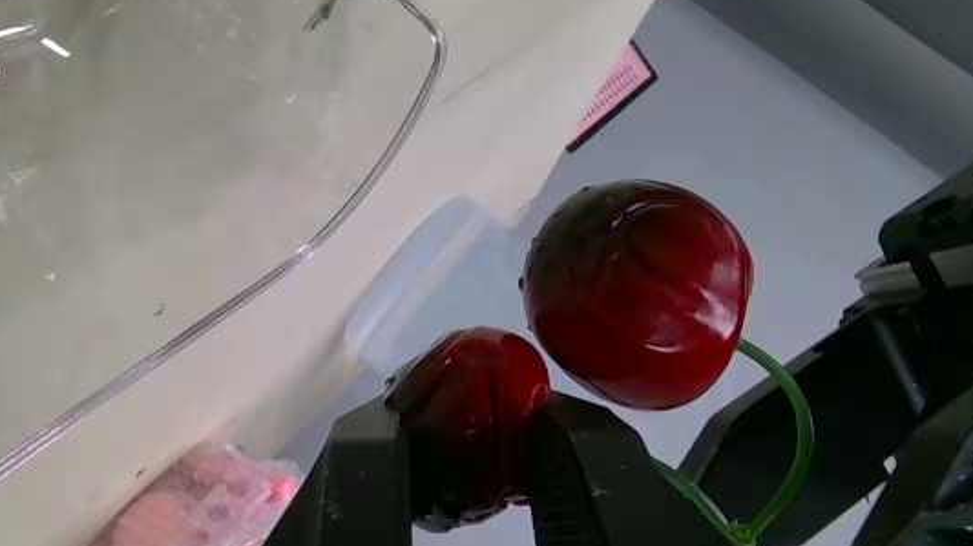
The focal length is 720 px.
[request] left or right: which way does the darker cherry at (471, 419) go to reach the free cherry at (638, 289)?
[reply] right
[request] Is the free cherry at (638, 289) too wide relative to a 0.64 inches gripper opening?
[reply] Yes.
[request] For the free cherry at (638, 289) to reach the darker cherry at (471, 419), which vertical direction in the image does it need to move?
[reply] down
